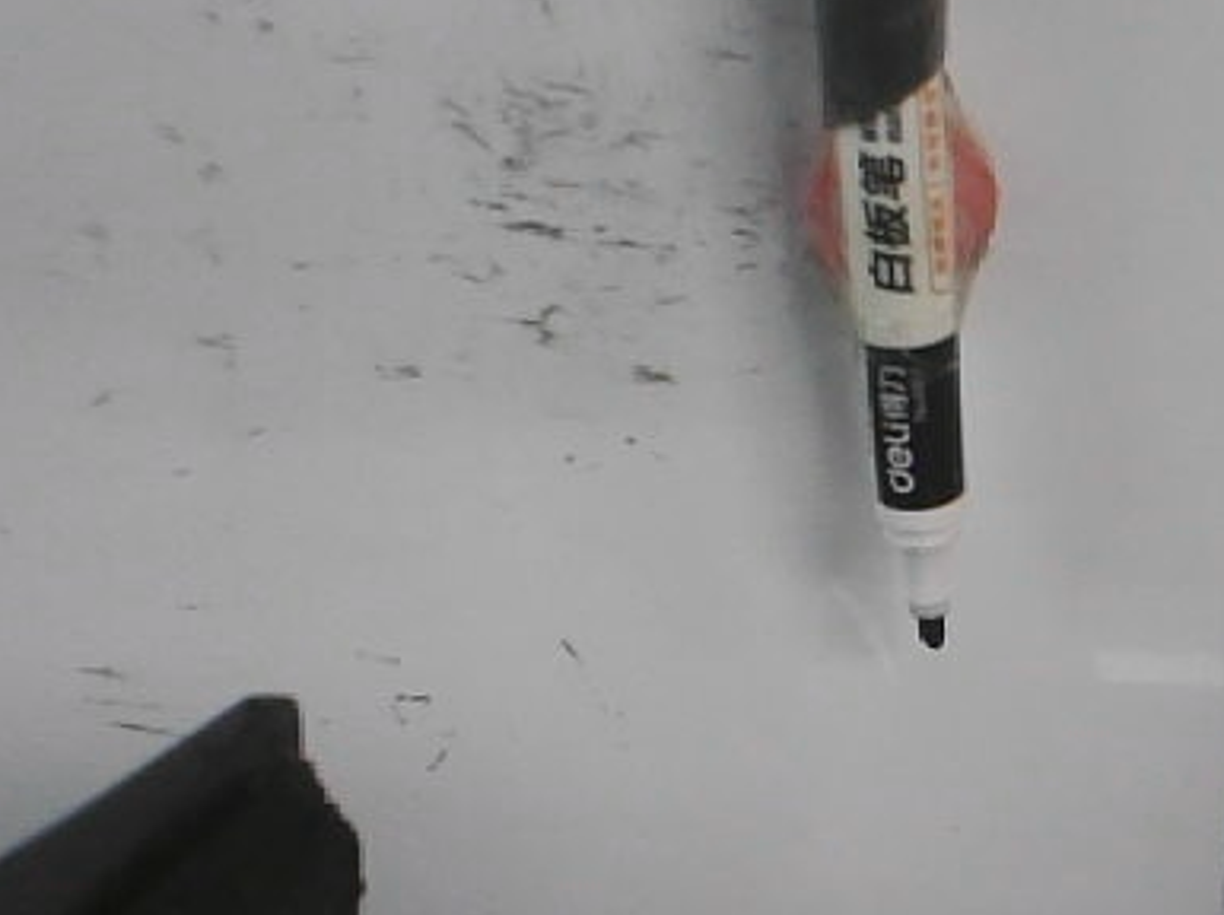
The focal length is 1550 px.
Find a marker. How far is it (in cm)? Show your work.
Pixel: (904, 192)
Opposite edges: (808, 213), (992, 201)
Apparent span = √((992 − 808)² + (213 − 201)²) = 184 px
Real span ≈ 2.7 cm
Distance from the camera = focal length × real span ÷ apparent span = 1550 × 2.7 ÷ 184 = 22.7 cm
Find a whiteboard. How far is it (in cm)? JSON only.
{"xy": [316, 312], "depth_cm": 24.6}
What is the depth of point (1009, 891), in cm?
31.6
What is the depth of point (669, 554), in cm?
27.2
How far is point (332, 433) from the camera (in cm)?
25.6
